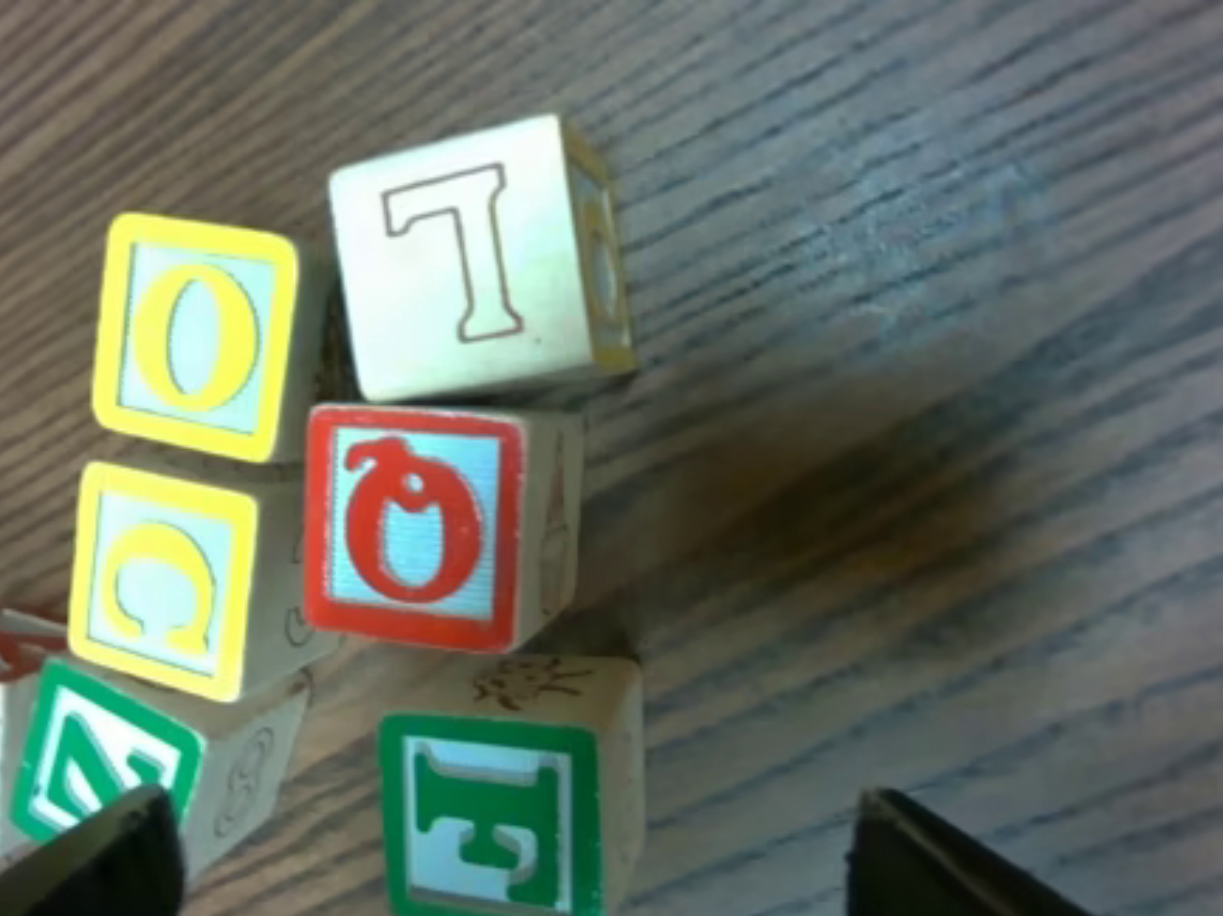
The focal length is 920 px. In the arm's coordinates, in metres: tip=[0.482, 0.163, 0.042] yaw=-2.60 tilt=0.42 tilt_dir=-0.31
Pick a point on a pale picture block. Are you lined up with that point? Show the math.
Pale picture block: pixel (477, 229)
Spot straight below the gripper: (552, 769)
Error right in the picture: about -0.010 m
Error up in the picture: about 0.065 m
Picture right, in the arm's axes = (cos(yaw), sin(yaw)) = (cos(-2.60), sin(-2.60)) = (-0.857, -0.516)
Picture up, in the arm's axes = (-sin(yaw), cos(yaw)) = (0.516, -0.857)
Move = error right * picture right + error up * picture up = -0.010 * (-0.857, -0.516) + 0.065 * (0.516, -0.857) = (0.042, -0.051) m
Target = tip + move = (0.482, 0.163) + (0.042, -0.051) = (0.524, 0.112) m
Distance to move = sqrt(0.042^2 + (-0.051)^2) = 0.066 m
Lined up (within 0.02 m)? 0.066 >= 0.02, so no
